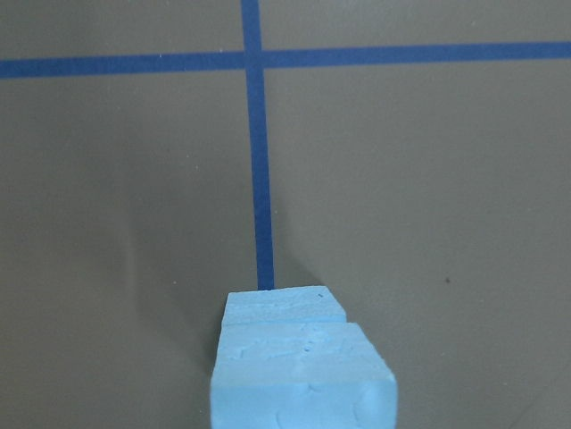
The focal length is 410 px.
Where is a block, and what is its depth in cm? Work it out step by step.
Position in the image: (302, 304)
Edge pixels: (226, 308), (338, 303)
Span in pixels = sqrt((338 - 226)**2 + (308 - 303)**2) = 112 px
Real span ~ 5.5 cm
Depth = focal length * real span / span in pixels = 410 * 5.5 / 112 = 20.1 cm
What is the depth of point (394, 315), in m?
0.251
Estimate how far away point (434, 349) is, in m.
0.254
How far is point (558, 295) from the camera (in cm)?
25.8
